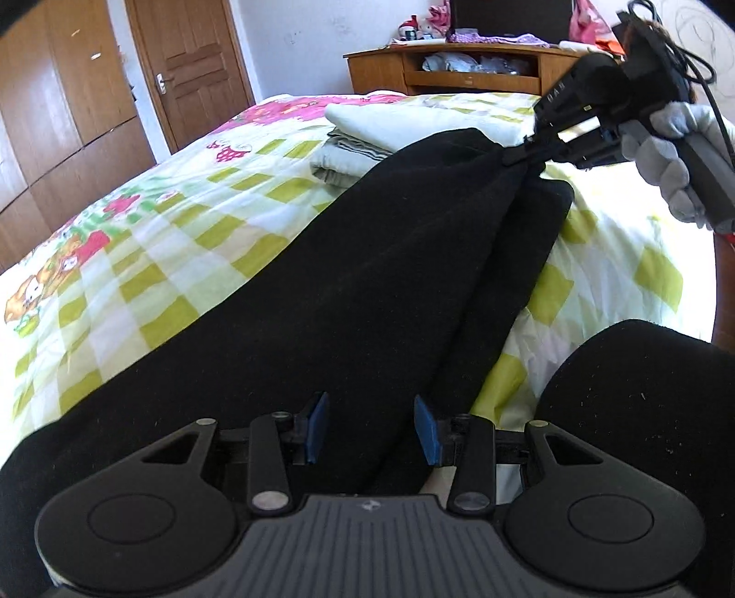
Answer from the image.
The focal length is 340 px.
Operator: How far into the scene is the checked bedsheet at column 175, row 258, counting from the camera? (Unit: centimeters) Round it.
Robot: 34
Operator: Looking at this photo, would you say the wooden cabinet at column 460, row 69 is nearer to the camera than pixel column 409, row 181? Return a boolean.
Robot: false
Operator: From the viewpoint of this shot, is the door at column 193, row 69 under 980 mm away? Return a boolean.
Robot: false
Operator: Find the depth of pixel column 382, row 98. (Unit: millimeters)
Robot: 849
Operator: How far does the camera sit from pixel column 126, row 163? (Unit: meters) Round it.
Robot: 1.61
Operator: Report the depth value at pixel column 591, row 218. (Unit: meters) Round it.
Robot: 0.27
